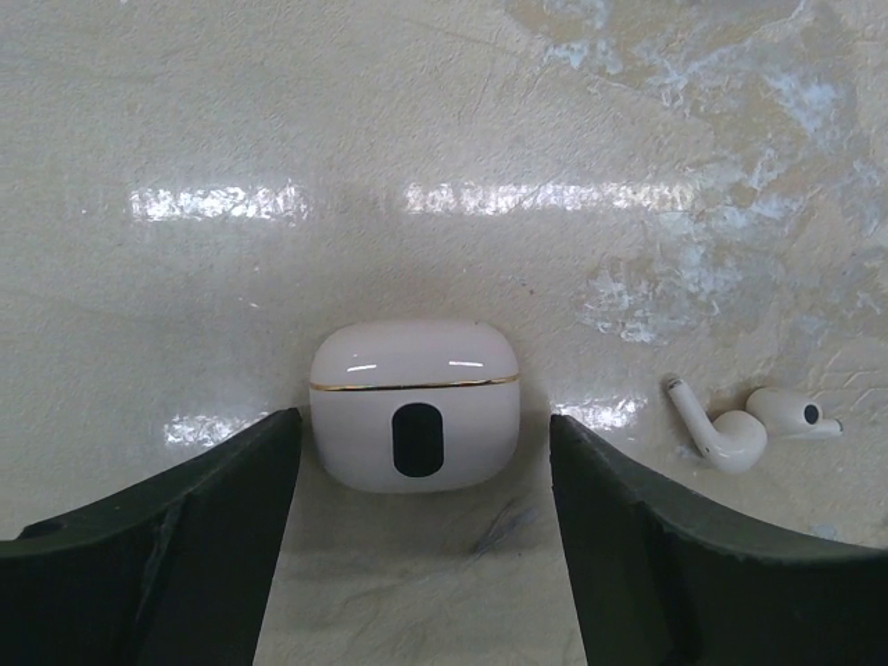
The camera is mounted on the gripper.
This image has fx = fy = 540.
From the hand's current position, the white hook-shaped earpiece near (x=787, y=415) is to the right.
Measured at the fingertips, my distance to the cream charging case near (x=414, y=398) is 0.8 in.
